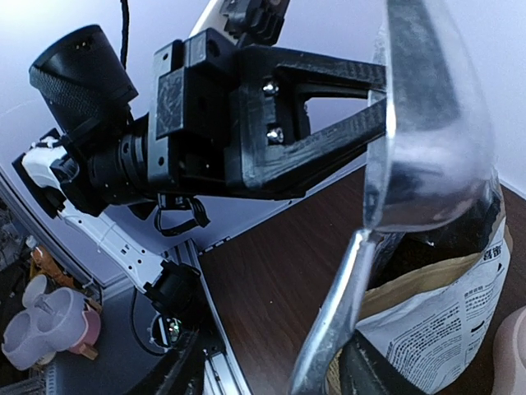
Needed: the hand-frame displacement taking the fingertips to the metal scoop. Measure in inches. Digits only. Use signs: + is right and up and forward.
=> [+1, +3, +0]
